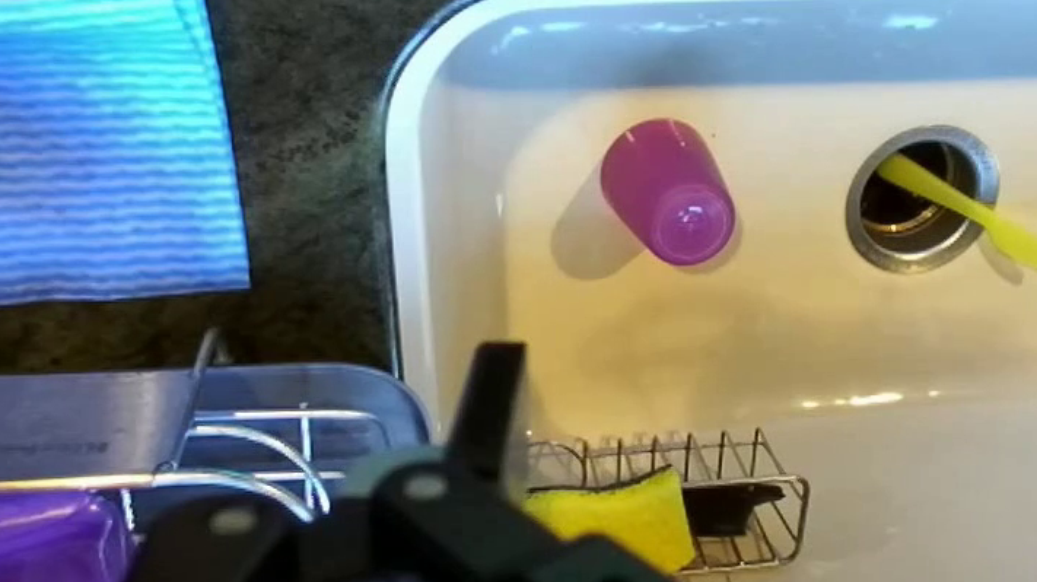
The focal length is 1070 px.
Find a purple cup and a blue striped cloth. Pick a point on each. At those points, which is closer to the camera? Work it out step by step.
Purple cup: at (661, 180), depth ≈ 64.0 cm
Blue striped cloth: at (6, 134), depth ≈ 41.8 cm
Compare the depths: 41.8 < 64.0
Answer: blue striped cloth
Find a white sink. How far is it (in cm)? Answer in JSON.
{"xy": [807, 326], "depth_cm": 78.6}
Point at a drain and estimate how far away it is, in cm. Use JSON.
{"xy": [893, 232], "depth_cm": 77.5}
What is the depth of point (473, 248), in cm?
68.7
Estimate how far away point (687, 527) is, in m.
0.639
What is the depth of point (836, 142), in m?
0.728
